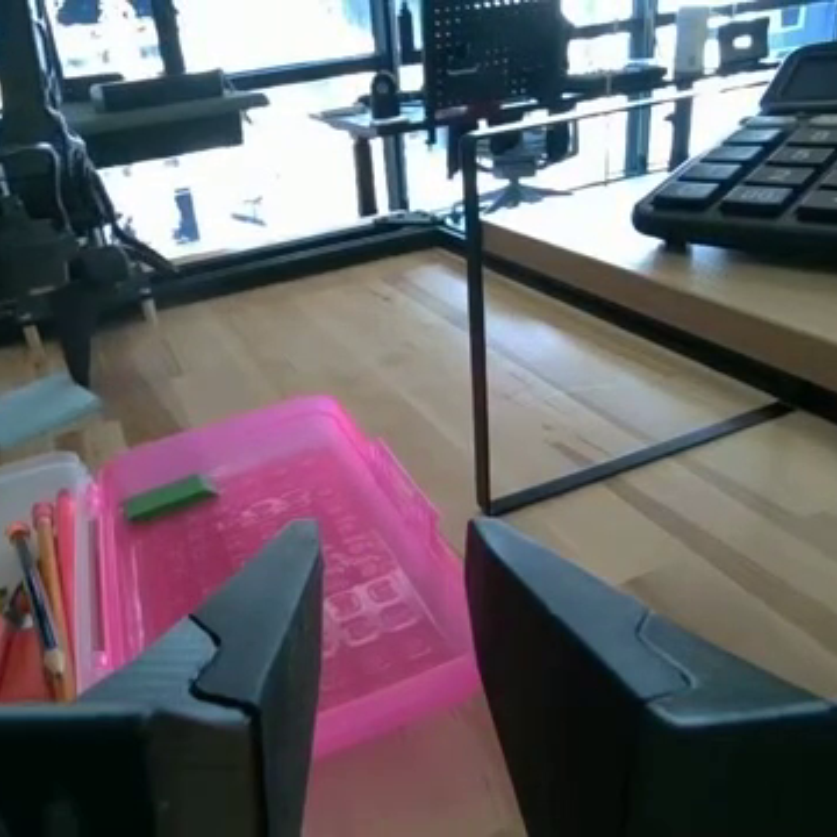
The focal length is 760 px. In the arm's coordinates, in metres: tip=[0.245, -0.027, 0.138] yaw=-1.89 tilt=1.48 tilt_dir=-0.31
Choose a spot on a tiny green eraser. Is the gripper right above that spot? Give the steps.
Tiny green eraser: at (173, 494)
Where the gripper would land: below the picture
Error right in the picture ≈ -0.114 m
Error up in the picture ≈ 0.257 m
Picture right, in the arm's axes = (cos(yaw), sin(yaw)) = (cos(-1.89), sin(-1.89)) = (-0.314, -0.949)
Picture up, in the arm's axes = (-sin(yaw), cos(yaw)) = (0.949, -0.314)
Move = error right × picture right + error up × picture up = -0.114 × (-0.314, -0.949) + 0.257 × (0.949, -0.314) = (0.280, 0.027) m
Goal = tip + move = (0.245, -0.027) + (0.280, 0.027) = (0.525, 0.000) m
Distance to move = √(0.280² + 0.027²) = 0.281 m
Lined up (within 0.02 m)? 0.281 ≥ 0.02, so no
